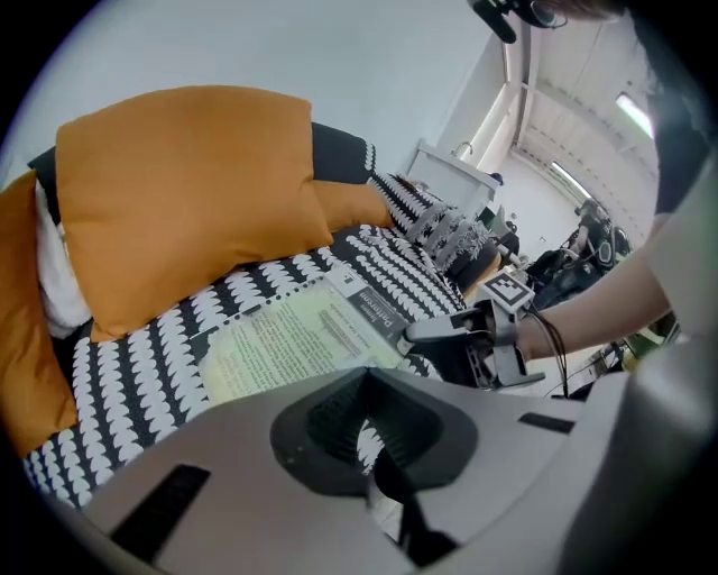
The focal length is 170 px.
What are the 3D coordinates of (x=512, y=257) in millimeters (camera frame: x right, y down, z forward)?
(1517, -288, 1348)

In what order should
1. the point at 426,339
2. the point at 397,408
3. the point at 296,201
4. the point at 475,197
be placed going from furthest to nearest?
the point at 475,197 > the point at 296,201 > the point at 426,339 > the point at 397,408

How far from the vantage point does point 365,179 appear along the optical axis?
60.1cm

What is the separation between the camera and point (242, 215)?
0.684 feet

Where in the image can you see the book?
(297, 332)

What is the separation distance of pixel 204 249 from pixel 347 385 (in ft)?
0.812

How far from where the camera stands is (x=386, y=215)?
0.582 m

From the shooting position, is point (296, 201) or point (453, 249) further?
point (453, 249)

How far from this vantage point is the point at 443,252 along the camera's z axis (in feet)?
1.733

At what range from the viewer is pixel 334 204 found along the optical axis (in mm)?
431

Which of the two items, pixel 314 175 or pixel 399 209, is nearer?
pixel 314 175

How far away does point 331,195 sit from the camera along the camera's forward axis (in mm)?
428

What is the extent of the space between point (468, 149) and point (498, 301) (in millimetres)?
1589

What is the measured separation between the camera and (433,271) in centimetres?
49.4

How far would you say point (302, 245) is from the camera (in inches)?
12.98

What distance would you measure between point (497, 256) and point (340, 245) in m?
0.504

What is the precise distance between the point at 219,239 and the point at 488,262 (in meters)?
0.673

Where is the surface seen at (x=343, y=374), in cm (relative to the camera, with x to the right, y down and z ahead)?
(-1.0, 5.4, 9.6)
